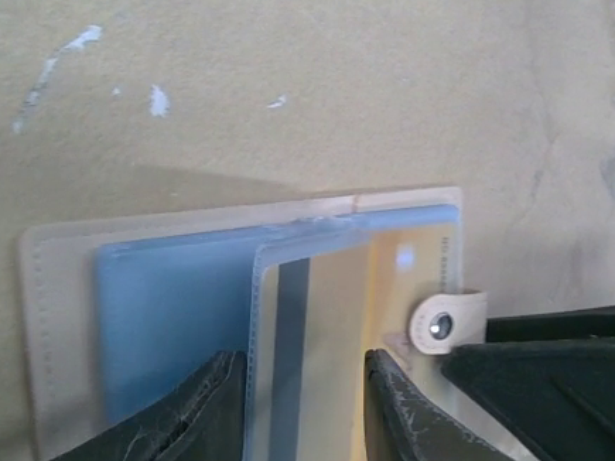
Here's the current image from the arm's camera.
Based on this photo, what's the distance between the point at (286, 357) and the point at (516, 232) in millimetres? Return JSON.
Answer: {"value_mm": 151}
Say how much deeper the point at (359, 347) sits than the point at (286, 357). Report lengths in millimetres. Return JSON.
Answer: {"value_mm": 27}
As seen in the photo, which lies farther from the camera: the point at (516, 232) or the point at (597, 351)? Return JSON.
Answer: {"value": "point at (516, 232)"}
Which is the closer of the two, the point at (447, 195) or the point at (96, 30)? Return JSON.
Answer: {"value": "point at (96, 30)"}
distance from camera to the point at (53, 386) in millimetres? Return JSON.
Answer: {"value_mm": 142}
Could you tell me how far apart the point at (597, 351) and the point at (447, 195) really are in millimetres? Return JSON.
Answer: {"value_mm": 78}
